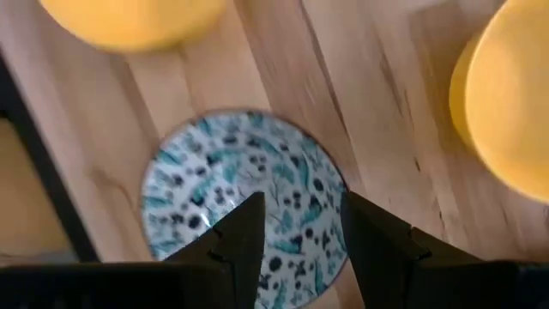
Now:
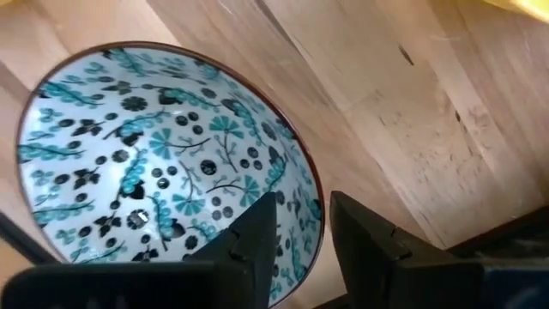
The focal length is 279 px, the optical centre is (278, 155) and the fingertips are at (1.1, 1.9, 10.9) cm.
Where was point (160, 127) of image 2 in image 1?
[236, 159]
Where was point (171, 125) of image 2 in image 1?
[244, 160]
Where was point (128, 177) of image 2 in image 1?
[200, 188]
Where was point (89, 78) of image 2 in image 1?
[226, 124]
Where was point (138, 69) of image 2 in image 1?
[258, 126]
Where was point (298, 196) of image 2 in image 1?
[330, 234]
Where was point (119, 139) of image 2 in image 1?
[206, 160]
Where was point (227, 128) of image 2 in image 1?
[284, 173]
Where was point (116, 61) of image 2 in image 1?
[251, 120]
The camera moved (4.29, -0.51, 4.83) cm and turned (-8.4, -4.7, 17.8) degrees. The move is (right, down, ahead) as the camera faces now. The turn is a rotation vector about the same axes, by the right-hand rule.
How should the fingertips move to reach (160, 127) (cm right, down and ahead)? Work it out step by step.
Match in image 1: (236, 159)
Lens distortion: small
With the camera's turn undone = (236, 159) rotated by (8.4, 4.7, -17.8) degrees = (256, 128)
Disparity in x = 256 − 160 = 96 px
Pixels from centre = 256 − 278 = -22 px
Depth = (focal length × move right − pixels from centre × move ahead) ÷ disparity = (279 × 4.29 − (-22) × 4.83) ÷ 96 = (1196.91 − (-106.26)) ÷ 96 = 1303.17 ÷ 96 = 13.6 cm
Right of the camera = (x − centre x) × depth ÷ focal length = (160 − 278) × 13.6 ÷ 279 = -5.8 cm
Down from the camera = (y − centre y) × depth ÷ focal length = (127 − 155) × 13.6 ÷ 279 = -1.4 cm
From the fingertips = (right, down, depth) − fingertips = (-5.8, -1.4, 13.6) − (1.1, 1.9, 10.9) = (-6.9, -3.3, 2.7) cm
Between the fingers? no
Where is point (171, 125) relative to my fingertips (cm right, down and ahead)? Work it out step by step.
Match in image 1: (244, 160)
Lens distortion: small
With the camera's turn undone = (244, 160) rotated by (8.4, 4.7, -17.8) degrees = (263, 126)
Disparity in x = 263 − 171 = 92 px
Pixels from centre = 263 − 278 = -15 px
Depth = (focal length × move right − pixels from centre × move ahead) ÷ disparity = (279 × 4.29 − (-15) × 4.83) ÷ 92 = (1196.91 − (-72.45)) ÷ 92 = 1269.36 ÷ 92 = 13.8 cm
Right of the camera = (x − centre x) × depth ÷ focal length = (171 − 278) × 13.8 ÷ 279 = -5.3 cm
Down from the camera = (y − centre y) × depth ÷ focal length = (125 − 155) × 13.8 ÷ 279 = -1.5 cm
From the fingertips = (right, down, depth) − fingertips = (-5.3, -1.5, 13.8) − (1.1, 1.9, 10.9) = (-6.4, -3.4, 2.9) cm
Between the fingers? no
